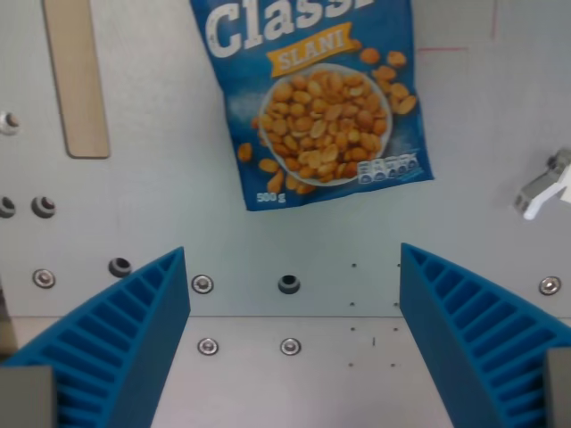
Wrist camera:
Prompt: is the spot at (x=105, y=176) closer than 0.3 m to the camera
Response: no

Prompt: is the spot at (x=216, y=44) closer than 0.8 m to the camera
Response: yes

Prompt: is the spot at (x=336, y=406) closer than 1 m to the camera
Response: yes

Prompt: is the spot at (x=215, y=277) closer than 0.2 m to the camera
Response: no

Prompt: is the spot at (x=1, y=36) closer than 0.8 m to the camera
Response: yes

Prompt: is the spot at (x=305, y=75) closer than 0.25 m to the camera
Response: no

